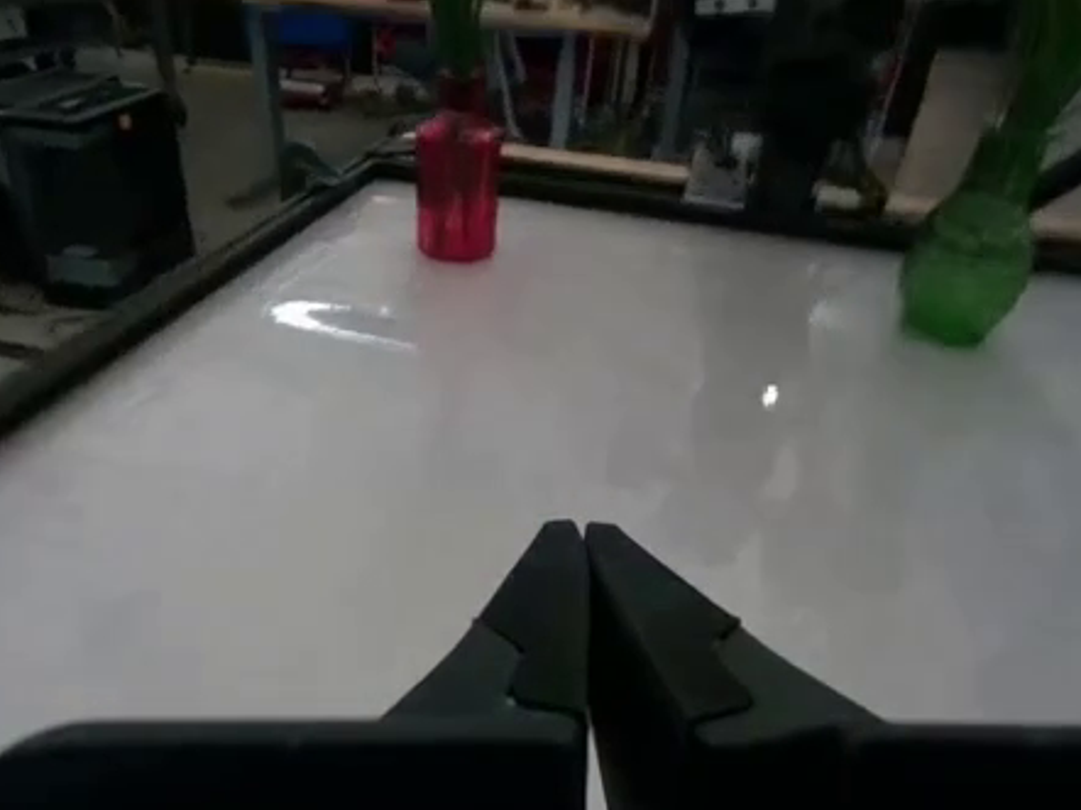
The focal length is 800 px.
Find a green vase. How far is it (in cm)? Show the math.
Location: (972, 253)
Edges: (932, 338), (1036, 130)
Size in the image = sqrt((1036 - 932)**2 + (338 - 130)**2) = 233 px
Real size ~ 13.6 cm
Distance = focal length * real size / size in the image = 800 * 13.6 / 233 = 46.7 cm
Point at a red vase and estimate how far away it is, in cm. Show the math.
Location: (456, 138)
Edges: (459, 79), (459, 260)
Size in the image = 260 - 79 = 181 px
Real size ~ 12.2 cm
Distance = focal length * real size / size in the image = 800 * 12.2 / 181 = 53.9 cm
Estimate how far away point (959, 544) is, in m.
0.354
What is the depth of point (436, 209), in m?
0.565
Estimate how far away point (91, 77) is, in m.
2.444
